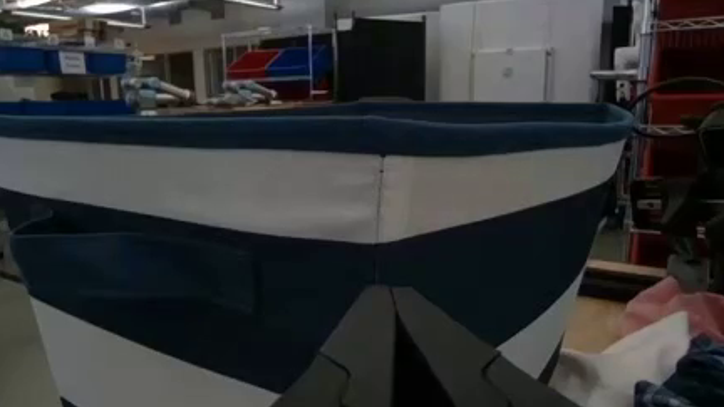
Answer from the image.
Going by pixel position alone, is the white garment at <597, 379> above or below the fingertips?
Below

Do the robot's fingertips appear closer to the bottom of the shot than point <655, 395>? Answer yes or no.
No

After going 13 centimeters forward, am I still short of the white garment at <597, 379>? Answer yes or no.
Yes

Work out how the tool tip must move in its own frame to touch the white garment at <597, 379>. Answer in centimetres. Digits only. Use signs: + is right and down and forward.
(18.5, 21.0, 26.2)

